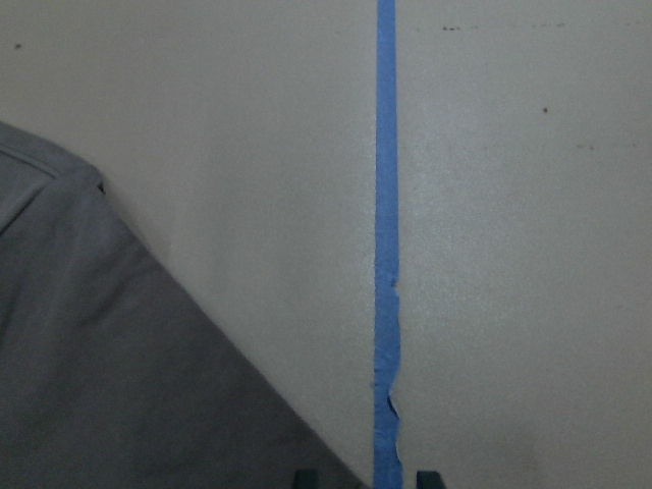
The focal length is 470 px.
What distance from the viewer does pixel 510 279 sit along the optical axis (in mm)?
192

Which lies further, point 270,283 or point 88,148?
point 88,148

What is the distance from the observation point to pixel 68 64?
0.268 metres

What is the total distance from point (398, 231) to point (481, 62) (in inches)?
4.31

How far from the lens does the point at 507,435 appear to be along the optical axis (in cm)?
16.7

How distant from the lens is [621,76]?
9.23 inches

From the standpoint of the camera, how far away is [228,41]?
0.267 metres

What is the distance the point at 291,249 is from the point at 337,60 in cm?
11.4

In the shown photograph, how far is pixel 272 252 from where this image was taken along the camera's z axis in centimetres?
20.6

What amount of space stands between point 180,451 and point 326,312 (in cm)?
7.4

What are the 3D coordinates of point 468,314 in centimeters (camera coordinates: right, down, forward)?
(5.6, 2.8, 18.7)

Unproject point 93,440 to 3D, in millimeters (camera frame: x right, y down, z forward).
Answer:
(-88, 74, 176)

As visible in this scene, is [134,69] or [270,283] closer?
[270,283]

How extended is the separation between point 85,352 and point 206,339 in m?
0.050

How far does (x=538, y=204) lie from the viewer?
0.677 feet

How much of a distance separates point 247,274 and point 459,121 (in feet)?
0.413

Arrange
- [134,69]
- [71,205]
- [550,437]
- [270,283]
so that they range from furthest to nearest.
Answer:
[134,69]
[71,205]
[270,283]
[550,437]

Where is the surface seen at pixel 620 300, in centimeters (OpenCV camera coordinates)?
(11.6, 2.2, 18.5)

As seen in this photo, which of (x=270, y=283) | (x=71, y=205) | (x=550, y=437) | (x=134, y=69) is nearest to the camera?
(x=550, y=437)

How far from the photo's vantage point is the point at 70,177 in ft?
0.748

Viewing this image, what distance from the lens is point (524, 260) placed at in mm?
195

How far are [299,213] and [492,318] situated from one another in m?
0.093
